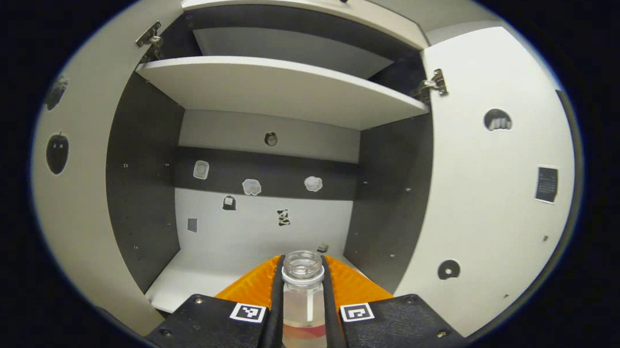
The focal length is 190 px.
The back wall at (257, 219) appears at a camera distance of 16.9 inches.
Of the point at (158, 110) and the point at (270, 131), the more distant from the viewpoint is the point at (270, 131).
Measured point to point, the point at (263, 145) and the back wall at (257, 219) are 8.0 inches apart.
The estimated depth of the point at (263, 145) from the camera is 16.8 inches.
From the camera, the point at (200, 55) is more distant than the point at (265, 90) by 1.7 inches.
